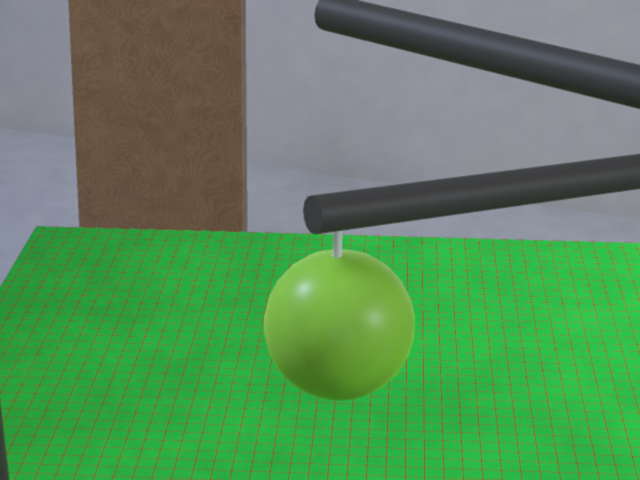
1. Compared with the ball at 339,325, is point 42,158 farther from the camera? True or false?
true
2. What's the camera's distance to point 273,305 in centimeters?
45.7
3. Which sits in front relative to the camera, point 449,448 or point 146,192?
point 449,448
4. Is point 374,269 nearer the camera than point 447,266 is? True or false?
true
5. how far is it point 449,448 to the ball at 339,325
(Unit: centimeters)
38.0
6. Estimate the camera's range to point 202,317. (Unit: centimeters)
95.5
